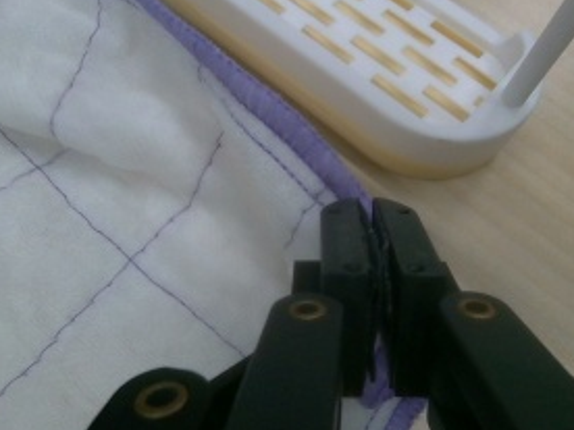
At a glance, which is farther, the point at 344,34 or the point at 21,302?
the point at 344,34

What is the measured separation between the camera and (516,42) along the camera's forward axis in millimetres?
145

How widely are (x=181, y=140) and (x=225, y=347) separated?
61 millimetres

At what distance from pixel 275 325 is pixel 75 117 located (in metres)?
0.100

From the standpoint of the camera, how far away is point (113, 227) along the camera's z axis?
0.416 feet

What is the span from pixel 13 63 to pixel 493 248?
0.519ft

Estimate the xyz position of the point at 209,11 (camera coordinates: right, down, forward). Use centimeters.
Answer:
(-2.7, -7.1, 15.7)

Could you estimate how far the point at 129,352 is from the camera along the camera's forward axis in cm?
12.6

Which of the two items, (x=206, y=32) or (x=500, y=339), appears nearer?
(x=500, y=339)

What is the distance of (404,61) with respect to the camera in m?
0.153

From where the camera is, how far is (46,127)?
0.135 m

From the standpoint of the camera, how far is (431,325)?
7.3 cm

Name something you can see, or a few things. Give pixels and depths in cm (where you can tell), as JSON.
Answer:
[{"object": "rack", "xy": [371, 71]}, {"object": "cloth", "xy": [69, 183], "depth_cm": 13.4}]

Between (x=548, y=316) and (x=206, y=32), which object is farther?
(x=206, y=32)

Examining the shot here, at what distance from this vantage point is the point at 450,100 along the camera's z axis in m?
0.147

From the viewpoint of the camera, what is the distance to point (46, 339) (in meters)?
0.129

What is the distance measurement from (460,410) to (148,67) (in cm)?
13.5

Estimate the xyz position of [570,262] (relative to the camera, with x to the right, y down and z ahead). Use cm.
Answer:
(9.2, 1.6, 13.9)
